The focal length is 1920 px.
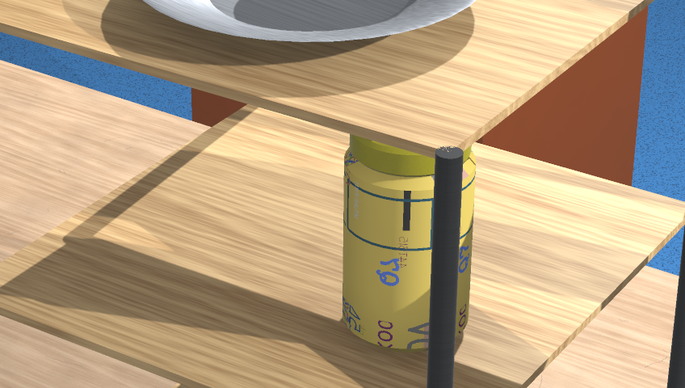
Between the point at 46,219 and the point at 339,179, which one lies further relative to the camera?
the point at 46,219

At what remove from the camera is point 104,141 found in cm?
156.5

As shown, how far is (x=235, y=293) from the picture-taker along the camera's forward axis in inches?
40.52

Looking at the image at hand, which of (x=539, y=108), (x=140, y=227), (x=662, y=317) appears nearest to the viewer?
(x=140, y=227)

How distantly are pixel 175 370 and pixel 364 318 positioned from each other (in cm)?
9.9

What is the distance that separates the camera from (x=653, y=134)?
144.97 inches

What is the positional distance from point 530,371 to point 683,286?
0.686 ft

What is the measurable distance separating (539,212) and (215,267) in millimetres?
195

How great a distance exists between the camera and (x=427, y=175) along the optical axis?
93.0 cm

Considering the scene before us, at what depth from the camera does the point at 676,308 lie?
45.40 inches

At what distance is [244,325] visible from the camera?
1.00 metres

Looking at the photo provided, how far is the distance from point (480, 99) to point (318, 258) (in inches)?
9.15

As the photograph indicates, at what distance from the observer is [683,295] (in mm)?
1144

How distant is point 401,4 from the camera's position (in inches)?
37.05

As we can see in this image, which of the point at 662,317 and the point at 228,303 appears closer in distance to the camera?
the point at 228,303

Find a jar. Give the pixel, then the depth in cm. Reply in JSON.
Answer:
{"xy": [396, 244], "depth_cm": 94.4}

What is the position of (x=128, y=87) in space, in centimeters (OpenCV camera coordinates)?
(-42.8, -21.3, 384.3)

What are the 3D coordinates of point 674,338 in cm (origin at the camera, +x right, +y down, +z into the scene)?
(20.1, 8.7, 116.2)
